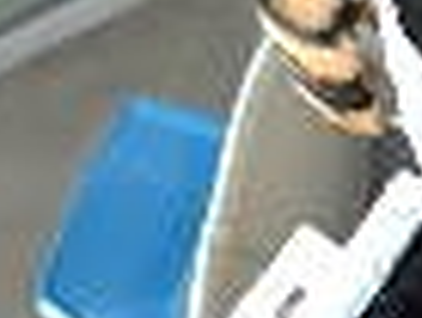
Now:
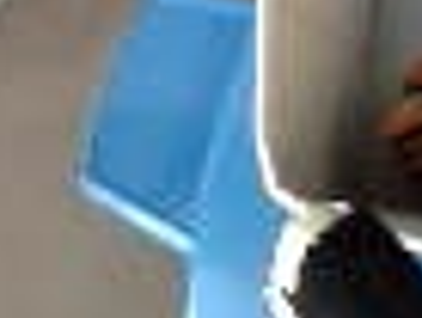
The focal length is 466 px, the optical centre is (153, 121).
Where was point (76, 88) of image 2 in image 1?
[54, 181]
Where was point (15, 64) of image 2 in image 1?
out of view
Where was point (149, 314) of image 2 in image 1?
out of view
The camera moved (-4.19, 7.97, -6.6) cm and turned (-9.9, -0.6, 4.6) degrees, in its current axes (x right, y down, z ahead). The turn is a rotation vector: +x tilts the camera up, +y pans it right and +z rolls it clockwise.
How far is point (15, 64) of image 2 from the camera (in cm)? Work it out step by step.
Same point in image 1: out of view, so can't triangulate
Depth by eye: about 205.7 cm
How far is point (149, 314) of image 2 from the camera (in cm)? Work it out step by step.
Same point in image 1: out of view, so can't triangulate
Depth by eye: about 132.0 cm
